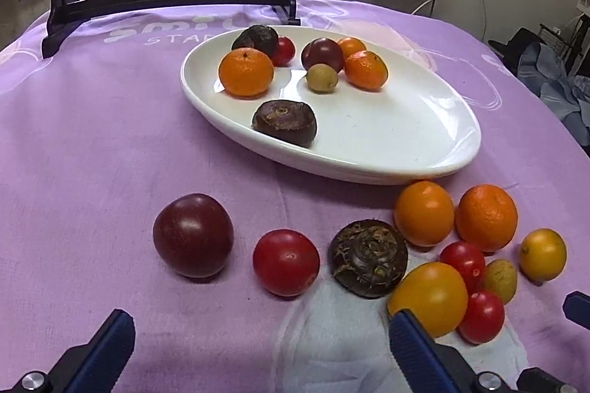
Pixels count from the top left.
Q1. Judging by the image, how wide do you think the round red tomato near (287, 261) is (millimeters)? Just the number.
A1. 32

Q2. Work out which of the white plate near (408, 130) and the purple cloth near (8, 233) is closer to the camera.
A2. purple cloth

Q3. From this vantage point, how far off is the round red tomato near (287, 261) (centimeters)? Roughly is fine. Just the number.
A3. 15

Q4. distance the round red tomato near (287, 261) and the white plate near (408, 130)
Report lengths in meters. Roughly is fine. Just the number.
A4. 0.18

